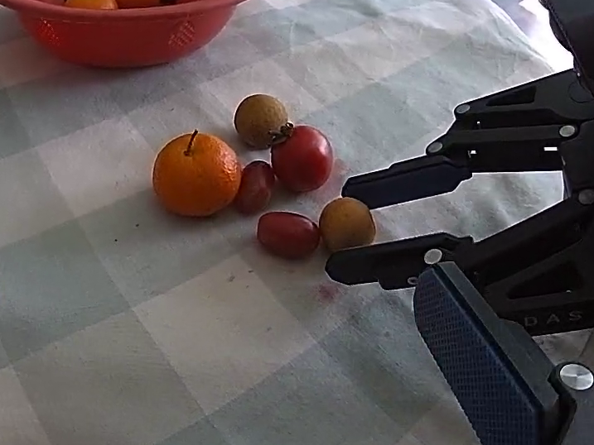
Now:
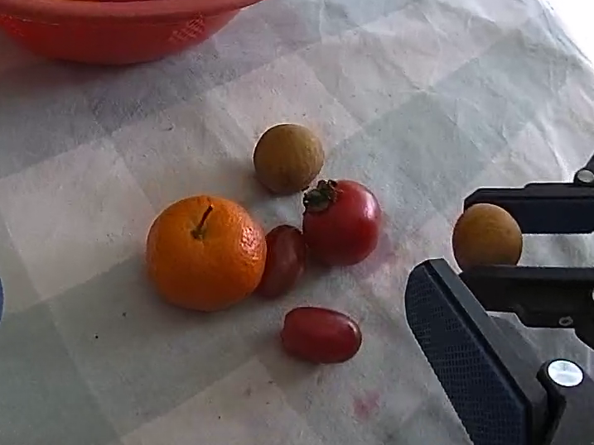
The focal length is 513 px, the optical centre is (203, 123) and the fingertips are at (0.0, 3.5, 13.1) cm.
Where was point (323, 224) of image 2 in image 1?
[284, 155]
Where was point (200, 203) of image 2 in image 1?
[190, 135]
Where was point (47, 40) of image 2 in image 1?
[78, 45]
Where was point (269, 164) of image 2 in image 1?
[244, 121]
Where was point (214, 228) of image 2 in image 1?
[199, 148]
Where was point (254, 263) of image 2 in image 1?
[231, 173]
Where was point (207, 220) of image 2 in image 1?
[194, 142]
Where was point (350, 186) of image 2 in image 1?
[305, 128]
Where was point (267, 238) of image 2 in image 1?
[242, 167]
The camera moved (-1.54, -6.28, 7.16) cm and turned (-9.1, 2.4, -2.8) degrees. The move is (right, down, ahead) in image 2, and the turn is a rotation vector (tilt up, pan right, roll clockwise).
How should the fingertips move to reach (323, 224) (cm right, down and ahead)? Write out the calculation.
Same point in image 1: (284, 155)
Lens distortion: small
With the camera's turn undone = (284, 155) rotated by (9.1, -2.4, 2.8) degrees = (263, 77)
Disparity in y = 77 − 224 = -147 px
Pixels from centre = 77 − 123 = -46 px
Depth = (focal length × move down − pixels from centre × move ahead) / disparity = (513 × (-6.28) − (-46) × 7.16) / (-147) = (-3221.64 − (-329.36)) / (-147) = -2892.28 / (-147) = 19.7 cm
Right of the camera ≈ 4.8 cm
Down from the camera ≈ 4.0 cm
From the fingertips = (right, down, depth) − fingertips = (4.8, 4.0, 19.7) − (0.0, 3.5, 13.1) = (4.8, 0.5, 6.6) cm
Would closing now pinch that exact spot? no
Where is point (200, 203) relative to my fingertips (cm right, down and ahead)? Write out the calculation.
Same point in image 1: (190, 135)
Lens distortion: small
With the camera's turn undone = (190, 135) rotated by (9.1, -2.4, 2.8) degrees = (170, 52)
Disparity in y = 52 − 203 = -151 px
Pixels from centre = 52 − 123 = -71 px
Depth = (focal length × move down − pixels from centre × move ahead) / disparity = (513 × (-6.28) − (-71) × 7.16) / (-151) = (-3221.64 − (-508.36)) / (-151) = -2713.28 / (-151) = 18.0 cm
Right of the camera = (x − centre x) × depth / focal length = (200 − 203) × 18.0 / 513 = -0.1 cm
Down from the camera = (y − centre y) × depth / focal length = (203 − 123) × 18.0 / 513 = 2.8 cm
From the fingertips = (right, down, depth) − fingertips = (-0.1, 2.8, 18.0) − (0.0, 3.5, 13.1) = (-0.1, -0.7, 4.9) cm
Would closing now pinch that exact spot? no
